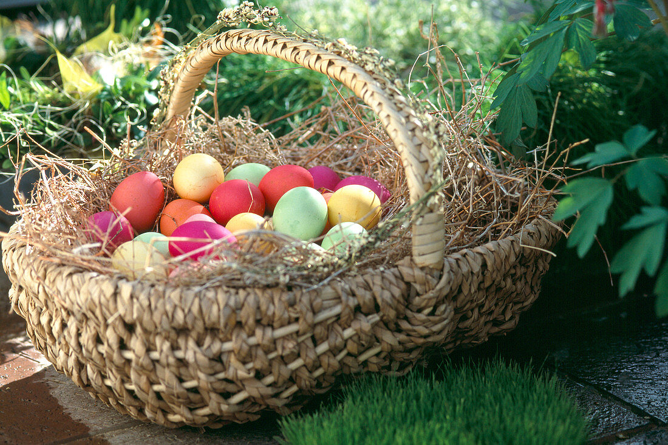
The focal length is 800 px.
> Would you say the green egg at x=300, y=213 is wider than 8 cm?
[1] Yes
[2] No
[2] No
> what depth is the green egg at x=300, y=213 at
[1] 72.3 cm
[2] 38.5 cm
[1] 72.3 cm
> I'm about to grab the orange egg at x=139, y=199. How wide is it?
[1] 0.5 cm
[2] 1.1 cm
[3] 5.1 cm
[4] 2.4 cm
[3] 5.1 cm
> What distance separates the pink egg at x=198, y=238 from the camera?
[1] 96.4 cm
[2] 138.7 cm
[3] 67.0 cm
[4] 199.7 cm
[3] 67.0 cm
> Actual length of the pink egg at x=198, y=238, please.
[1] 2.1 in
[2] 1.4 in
[1] 2.1 in
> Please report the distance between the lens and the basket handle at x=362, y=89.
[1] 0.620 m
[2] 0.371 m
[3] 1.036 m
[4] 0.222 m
[1] 0.620 m
